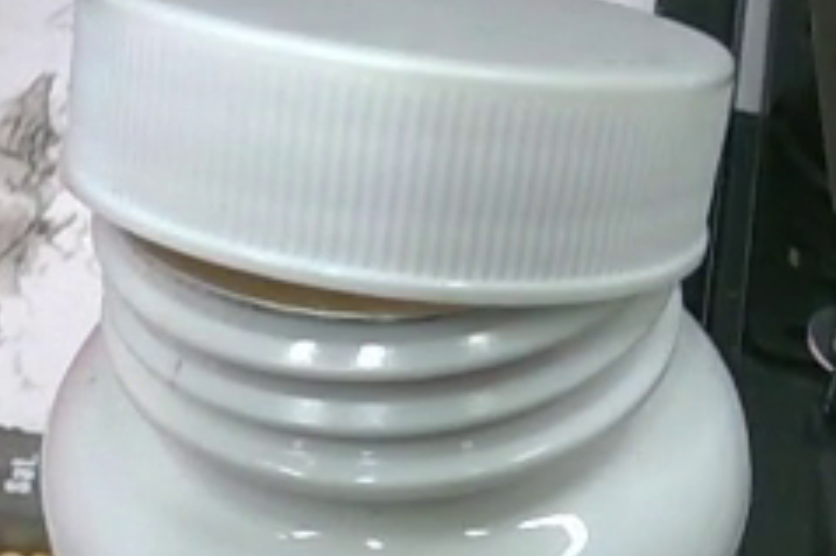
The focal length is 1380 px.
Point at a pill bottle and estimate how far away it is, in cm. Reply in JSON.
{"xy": [393, 456], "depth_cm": 7.6}
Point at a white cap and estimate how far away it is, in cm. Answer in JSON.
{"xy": [341, 124], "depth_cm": 6.5}
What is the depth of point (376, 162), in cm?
6.6
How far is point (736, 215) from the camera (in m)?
0.497
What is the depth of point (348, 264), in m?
0.067
